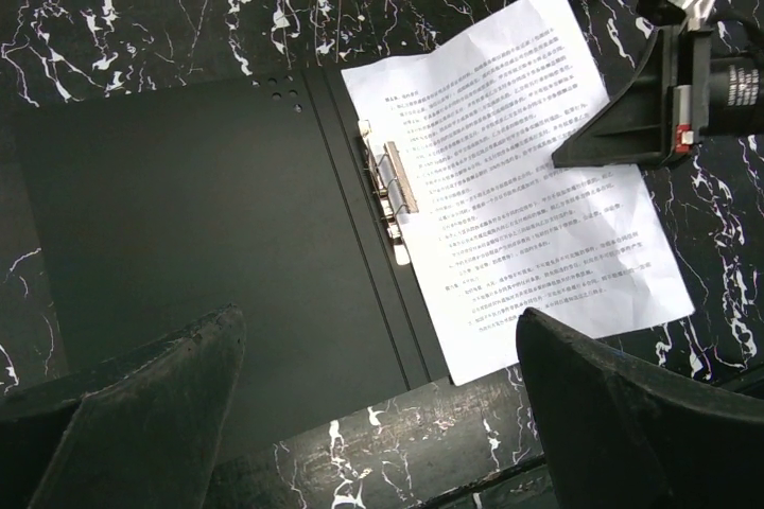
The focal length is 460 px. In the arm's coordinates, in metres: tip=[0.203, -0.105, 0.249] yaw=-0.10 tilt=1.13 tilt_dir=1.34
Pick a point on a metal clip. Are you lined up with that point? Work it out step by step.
Metal clip: pixel (388, 191)
Spot straight below the gripper: (304, 347)
Gap right in the picture ≈ 0.067 m
Gap up in the picture ≈ 0.136 m
Picture right, in the arm's axes = (cos(yaw), sin(yaw)) = (cos(-0.10), sin(-0.10)) = (0.995, -0.100)
Picture up, in the arm's axes = (-sin(yaw), cos(yaw)) = (0.100, 0.995)
Move = gap right · picture right + gap up · picture up = 0.067 · (0.995, -0.100) + 0.136 · (0.100, 0.995) = (0.080, 0.129) m
Goal = tip + move = (0.203, -0.105) + (0.080, 0.129) = (0.283, 0.024) m
Length of the move = √(0.080² + 0.129²) = 0.152 m
Lined up (within 0.02 m)? 0.152 ≥ 0.02, so no
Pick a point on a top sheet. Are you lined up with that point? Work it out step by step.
Top sheet: pixel (539, 180)
Spot straight below the gripper: (304, 347)
Gap right in the picture ≈ 0.187 m
Gap up in the picture ≈ 0.140 m
Picture right, in the arm's axes = (cos(yaw), sin(yaw)) = (cos(-0.10), sin(-0.10)) = (0.995, -0.100)
Picture up, in the arm's axes = (-sin(yaw), cos(yaw)) = (0.100, 0.995)
Move = gap right · picture right + gap up · picture up = 0.187 · (0.995, -0.100) + 0.140 · (0.100, 0.995) = (0.200, 0.121) m
Goal = tip + move = (0.203, -0.105) + (0.200, 0.121) = (0.403, 0.016) m
Length of the move = √(0.200² + 0.121²) = 0.234 m
Lined up (within 0.02 m)? 0.234 ≥ 0.02, so no
